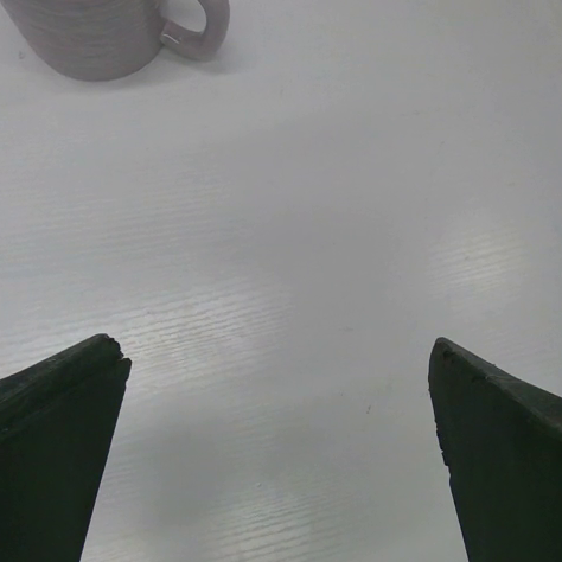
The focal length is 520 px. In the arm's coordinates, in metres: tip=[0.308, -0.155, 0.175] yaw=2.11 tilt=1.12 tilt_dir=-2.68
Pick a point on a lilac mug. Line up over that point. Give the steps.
Lilac mug: pixel (95, 39)
Going straight down, the gripper lands at: (240, 375)
Error right in the image: about -0.089 m
Error up in the image: about 0.179 m
Image right, in the arm's axes = (cos(yaw), sin(yaw)) = (cos(2.11), sin(2.11)) = (-0.513, 0.858)
Image up, in the arm's axes = (-sin(yaw), cos(yaw)) = (-0.858, -0.513)
Move = error right * image right + error up * image up = -0.089 * (-0.513, 0.858) + 0.179 * (-0.858, -0.513) = (-0.108, -0.168) m
Target = tip + move = (0.308, -0.155) + (-0.108, -0.168) = (0.200, -0.323) m
Length of the move = sqrt((-0.108)^2 + (-0.168)^2) = 0.200 m
Lined up already (within 0.02 m)? 0.200 >= 0.02, so no
